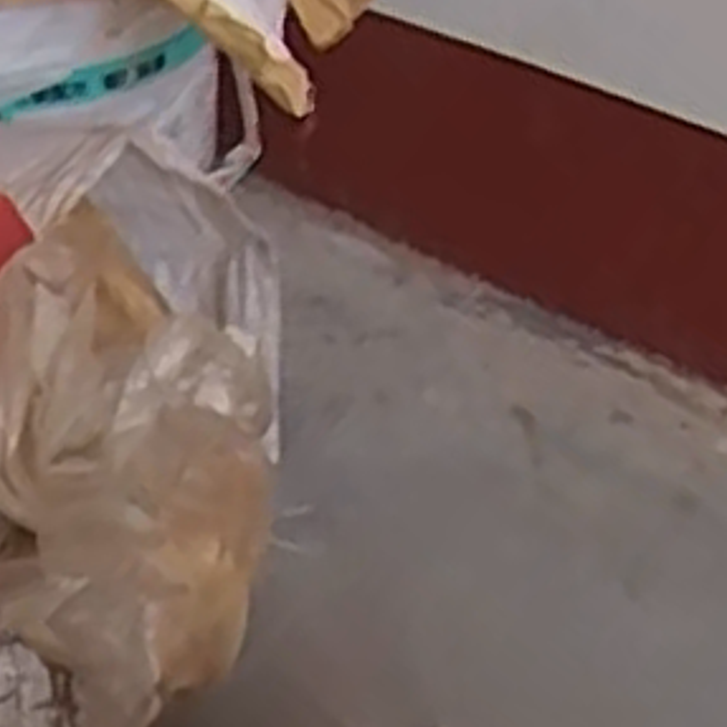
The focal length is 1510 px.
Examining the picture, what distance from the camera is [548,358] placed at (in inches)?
46.88

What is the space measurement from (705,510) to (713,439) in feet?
0.264

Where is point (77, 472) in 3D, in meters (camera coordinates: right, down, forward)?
(-0.116, 0.044, 0.617)

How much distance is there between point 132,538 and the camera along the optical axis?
2.026 feet

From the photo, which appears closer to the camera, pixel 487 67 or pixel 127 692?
pixel 127 692

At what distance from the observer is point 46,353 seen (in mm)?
624

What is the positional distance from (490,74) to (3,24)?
407mm

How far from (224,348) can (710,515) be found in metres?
0.490

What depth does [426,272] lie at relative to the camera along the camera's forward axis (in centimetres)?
125.7

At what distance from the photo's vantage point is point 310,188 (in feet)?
4.352

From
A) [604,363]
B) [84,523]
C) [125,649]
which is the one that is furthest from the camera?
[604,363]

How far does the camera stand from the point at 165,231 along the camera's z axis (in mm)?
1008

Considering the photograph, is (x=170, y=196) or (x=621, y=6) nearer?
(x=170, y=196)

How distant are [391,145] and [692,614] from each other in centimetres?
47.0

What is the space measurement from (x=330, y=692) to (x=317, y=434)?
8.83 inches

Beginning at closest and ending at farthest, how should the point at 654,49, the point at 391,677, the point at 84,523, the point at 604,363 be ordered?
the point at 84,523, the point at 391,677, the point at 654,49, the point at 604,363

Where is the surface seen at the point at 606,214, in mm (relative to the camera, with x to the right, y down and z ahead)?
(185, -114, 1154)

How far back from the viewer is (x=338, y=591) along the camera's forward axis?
0.970 meters

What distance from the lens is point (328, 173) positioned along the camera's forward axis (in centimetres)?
130.7

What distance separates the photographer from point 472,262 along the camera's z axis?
1257 millimetres

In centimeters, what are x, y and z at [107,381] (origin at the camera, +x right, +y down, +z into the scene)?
(-10.8, 0.7, 64.1)

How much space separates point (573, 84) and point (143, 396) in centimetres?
57.9

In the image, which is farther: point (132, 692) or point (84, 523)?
point (132, 692)
